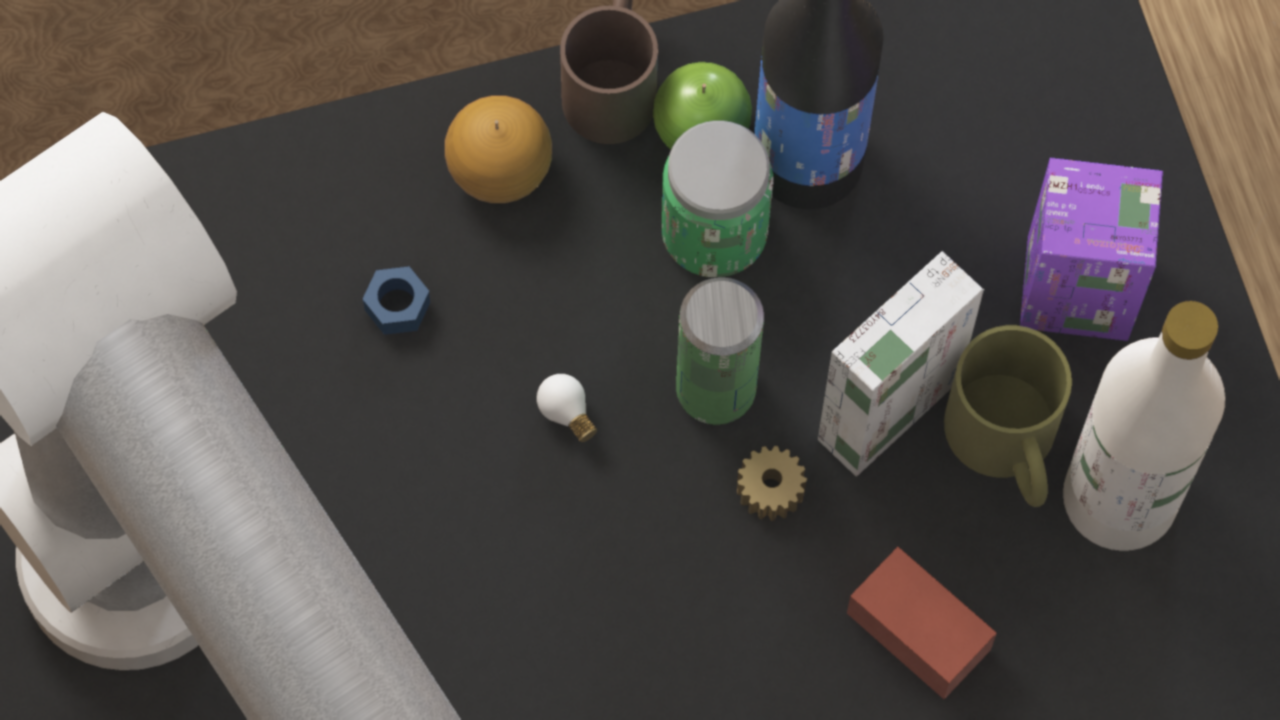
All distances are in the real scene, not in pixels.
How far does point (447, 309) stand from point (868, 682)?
37.9 centimetres

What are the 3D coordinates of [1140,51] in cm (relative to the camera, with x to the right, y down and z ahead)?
(34.7, -21.4, 241.2)

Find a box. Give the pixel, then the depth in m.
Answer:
(1091, 249), 2.217 m

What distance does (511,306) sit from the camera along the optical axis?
2339 mm

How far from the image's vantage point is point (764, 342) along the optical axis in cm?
233.0

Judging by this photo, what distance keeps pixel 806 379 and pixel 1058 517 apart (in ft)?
0.62

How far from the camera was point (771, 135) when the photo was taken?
228.8cm

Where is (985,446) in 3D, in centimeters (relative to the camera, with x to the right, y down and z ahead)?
(22.4, 5.6, 225.1)

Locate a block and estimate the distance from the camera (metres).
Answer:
[921, 622], 2.220 metres

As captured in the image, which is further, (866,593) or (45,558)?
(866,593)

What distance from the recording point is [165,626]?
2.22 m

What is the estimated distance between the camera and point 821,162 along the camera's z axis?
7.531 feet

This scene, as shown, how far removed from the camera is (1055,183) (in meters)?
2.23

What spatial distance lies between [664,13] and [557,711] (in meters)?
1.07

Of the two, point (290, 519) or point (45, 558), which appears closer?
point (290, 519)

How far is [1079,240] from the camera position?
221.9cm

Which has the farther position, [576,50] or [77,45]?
[77,45]

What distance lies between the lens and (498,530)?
2281 mm

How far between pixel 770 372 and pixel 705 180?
149mm
